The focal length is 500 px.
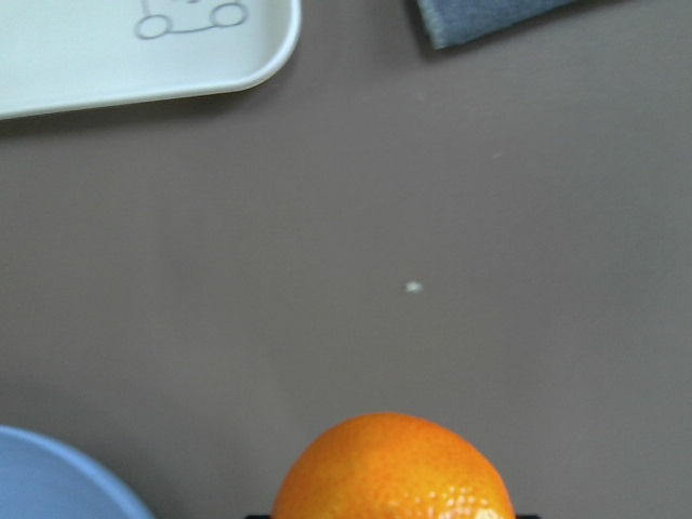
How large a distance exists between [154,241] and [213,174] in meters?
0.05

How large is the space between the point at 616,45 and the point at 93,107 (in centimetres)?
25.2

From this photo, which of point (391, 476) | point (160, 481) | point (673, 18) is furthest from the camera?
point (160, 481)

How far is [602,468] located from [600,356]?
1.88 inches

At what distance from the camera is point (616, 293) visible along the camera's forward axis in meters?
0.21

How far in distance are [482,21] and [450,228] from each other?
9.1 cm

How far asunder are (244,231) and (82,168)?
3.84 inches

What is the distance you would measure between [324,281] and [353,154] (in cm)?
6.2

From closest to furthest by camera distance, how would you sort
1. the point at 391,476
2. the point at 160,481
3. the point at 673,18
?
the point at 391,476 → the point at 673,18 → the point at 160,481

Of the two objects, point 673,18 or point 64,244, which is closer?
point 673,18

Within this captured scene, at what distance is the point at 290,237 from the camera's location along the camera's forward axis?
24.2 centimetres

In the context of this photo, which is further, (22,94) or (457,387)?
(22,94)

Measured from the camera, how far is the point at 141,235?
25.7 cm

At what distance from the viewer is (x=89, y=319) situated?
0.856 ft

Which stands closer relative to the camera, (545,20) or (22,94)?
(545,20)

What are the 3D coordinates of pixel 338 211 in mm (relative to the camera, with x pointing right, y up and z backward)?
(-4, 22, -238)

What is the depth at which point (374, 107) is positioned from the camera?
0.24m

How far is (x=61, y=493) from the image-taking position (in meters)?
0.25

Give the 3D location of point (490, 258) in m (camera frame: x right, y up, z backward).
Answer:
(0.064, 0.000, -0.225)

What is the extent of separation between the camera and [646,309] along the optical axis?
21.2 centimetres

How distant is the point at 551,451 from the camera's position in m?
0.22

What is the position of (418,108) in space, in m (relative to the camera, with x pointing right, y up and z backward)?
(0.033, 0.069, -0.233)

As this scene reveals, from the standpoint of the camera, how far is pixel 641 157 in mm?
214
